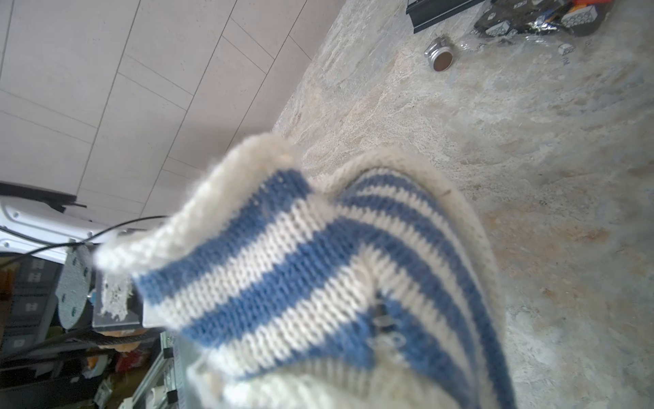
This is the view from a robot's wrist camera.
The surface at (566, 26) is less than 400 millimetres from camera, true?
yes
The surface at (429, 127) is less than 500 millimetres from camera, true?
yes
The surface at (123, 326) is less than 53 millimetres from camera, true?
no
The surface at (424, 114) is less than 500 millimetres from camera, true?
yes
